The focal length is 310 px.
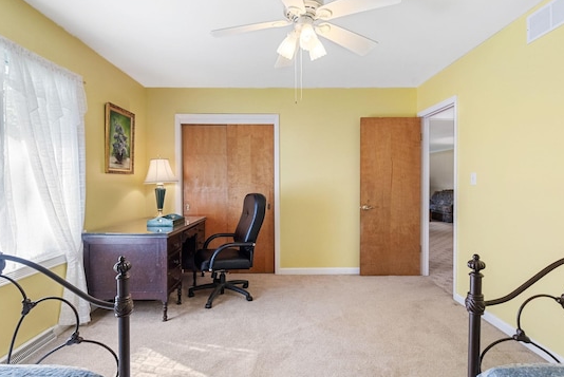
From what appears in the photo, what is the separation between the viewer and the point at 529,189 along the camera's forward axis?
218 centimetres

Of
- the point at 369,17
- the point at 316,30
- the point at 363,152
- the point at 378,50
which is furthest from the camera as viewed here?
the point at 363,152

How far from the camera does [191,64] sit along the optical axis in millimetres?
3115

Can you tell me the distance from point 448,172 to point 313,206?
7.10 meters

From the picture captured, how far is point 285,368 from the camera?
1937 mm

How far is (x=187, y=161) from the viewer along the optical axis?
395cm

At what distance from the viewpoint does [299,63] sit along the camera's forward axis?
10.2 feet

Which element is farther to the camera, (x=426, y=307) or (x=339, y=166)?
(x=339, y=166)

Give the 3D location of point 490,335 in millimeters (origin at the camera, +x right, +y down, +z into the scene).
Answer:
(1621, 1140, 2377)

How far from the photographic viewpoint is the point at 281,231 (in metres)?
3.92

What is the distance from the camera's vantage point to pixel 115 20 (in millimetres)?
2260

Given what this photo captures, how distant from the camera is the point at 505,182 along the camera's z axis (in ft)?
7.91

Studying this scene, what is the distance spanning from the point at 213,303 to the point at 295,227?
141 centimetres

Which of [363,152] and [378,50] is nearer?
[378,50]

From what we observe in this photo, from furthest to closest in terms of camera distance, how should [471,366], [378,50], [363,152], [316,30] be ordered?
[363,152], [378,50], [316,30], [471,366]

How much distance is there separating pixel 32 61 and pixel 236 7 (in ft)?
4.63

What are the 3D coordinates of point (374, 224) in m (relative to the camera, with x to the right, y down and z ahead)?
(1.14, 0.44, 3.79)

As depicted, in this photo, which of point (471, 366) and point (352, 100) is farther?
point (352, 100)

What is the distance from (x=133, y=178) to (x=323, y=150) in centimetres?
231

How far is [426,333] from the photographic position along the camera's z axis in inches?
93.4

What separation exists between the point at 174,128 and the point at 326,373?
10.5 ft

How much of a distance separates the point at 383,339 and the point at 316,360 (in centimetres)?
59

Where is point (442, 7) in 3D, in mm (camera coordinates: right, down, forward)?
(1101, -1242, 2107)
